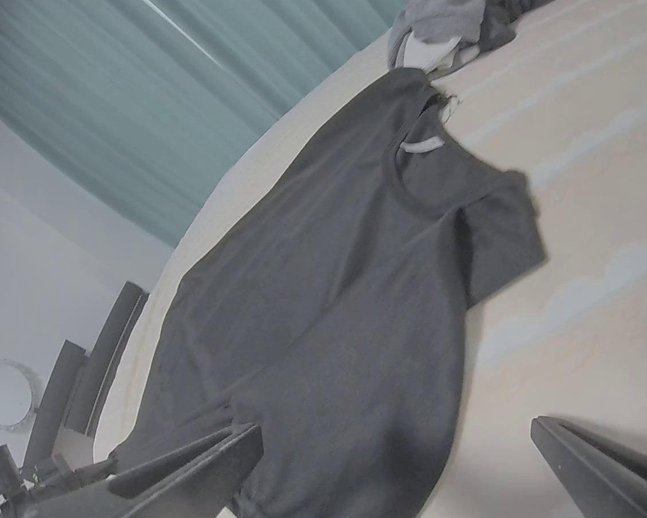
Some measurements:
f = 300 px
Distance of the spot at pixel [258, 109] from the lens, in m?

1.643

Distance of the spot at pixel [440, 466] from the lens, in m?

0.091

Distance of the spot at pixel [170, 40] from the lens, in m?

1.372

